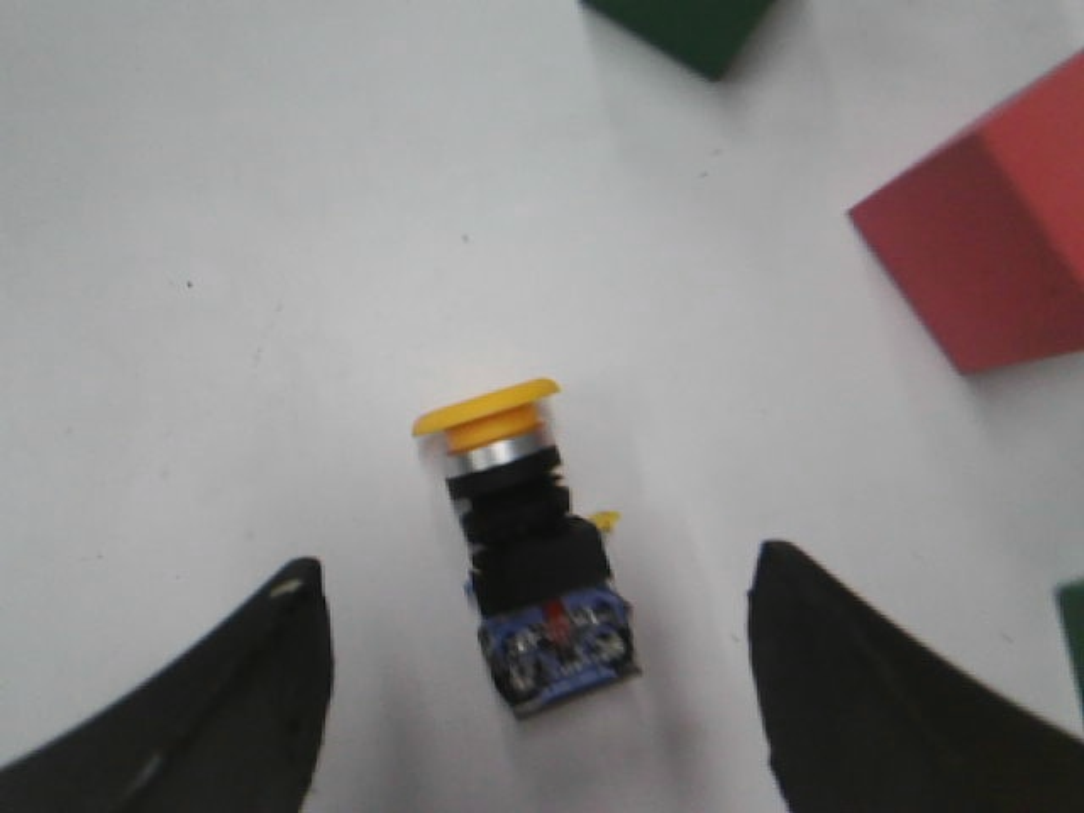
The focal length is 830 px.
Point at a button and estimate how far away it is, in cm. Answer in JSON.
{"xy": [524, 542], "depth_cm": 20.4}
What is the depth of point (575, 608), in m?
0.203
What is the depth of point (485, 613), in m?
0.206
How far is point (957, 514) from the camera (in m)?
0.240
